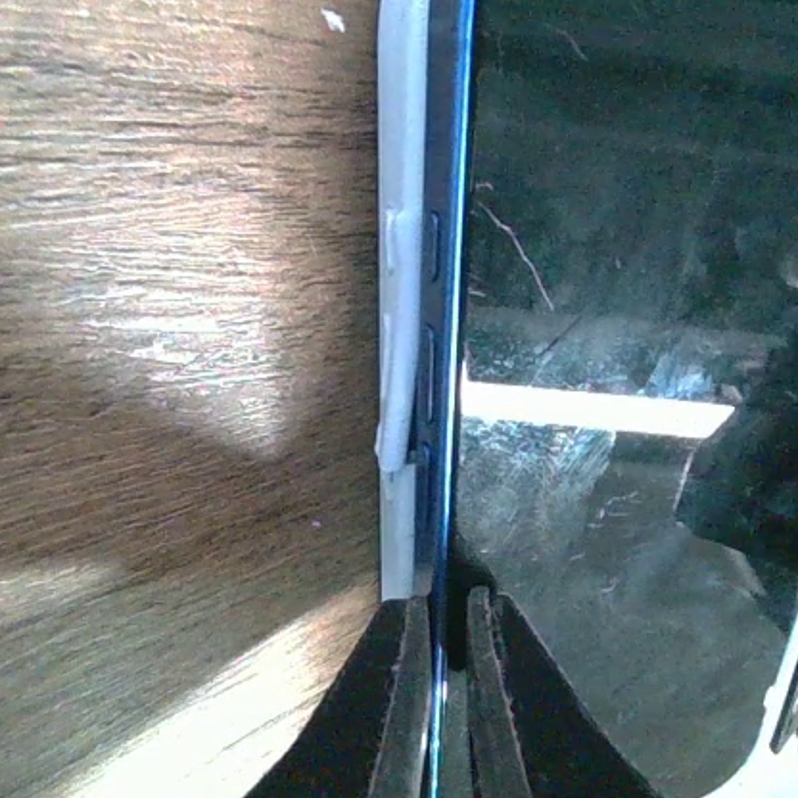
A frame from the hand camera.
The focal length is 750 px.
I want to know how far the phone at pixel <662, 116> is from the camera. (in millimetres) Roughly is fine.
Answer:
about 83 mm
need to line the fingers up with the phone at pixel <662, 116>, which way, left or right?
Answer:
right
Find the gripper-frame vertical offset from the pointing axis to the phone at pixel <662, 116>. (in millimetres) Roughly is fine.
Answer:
62 mm up
